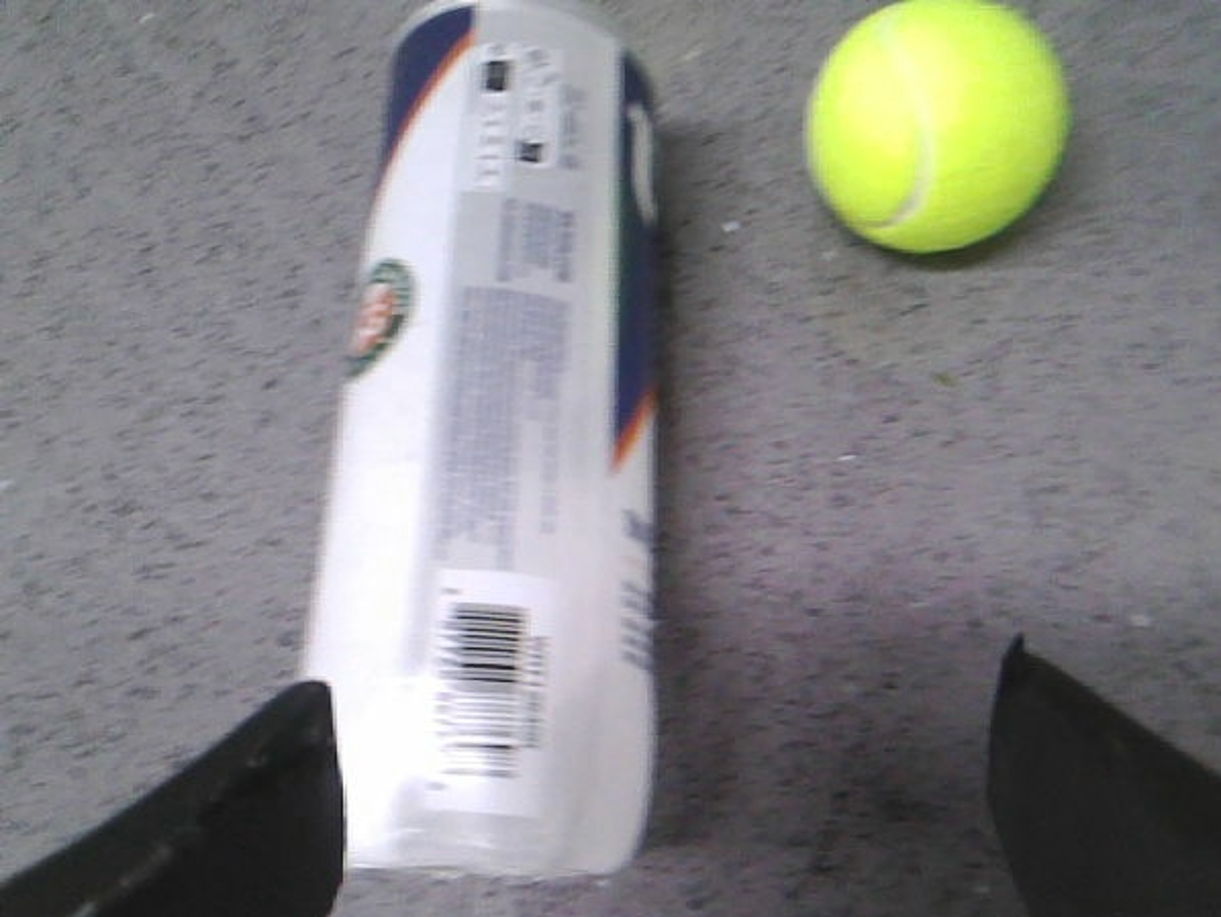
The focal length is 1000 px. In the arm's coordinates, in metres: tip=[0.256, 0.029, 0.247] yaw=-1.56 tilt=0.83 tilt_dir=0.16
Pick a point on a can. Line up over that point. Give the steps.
Can: pixel (497, 450)
Spot straight below the gripper: (758, 846)
Offset right in the image ~ -0.038 m
Offset up in the image ~ 0.066 m
Image right, in the arm's axes = (cos(yaw), sin(yaw)) = (cos(-1.56), sin(-1.56)) = (0.011, -1.000)
Image up, in the arm's axes = (-sin(yaw), cos(yaw)) = (1.000, 0.011)
Move = offset right * image right + offset up * image up = -0.038 * (0.011, -1.000) + 0.066 * (1.000, 0.011) = (0.066, 0.039) m
New position = tip + move = (0.256, 0.029) + (0.066, 0.039) = (0.322, 0.068) m
Length of the move = sqrt(0.066**2 + 0.039**2) = 0.077 m
Lined up before the move (within 0.02 m)? 0.077 >= 0.02, so no
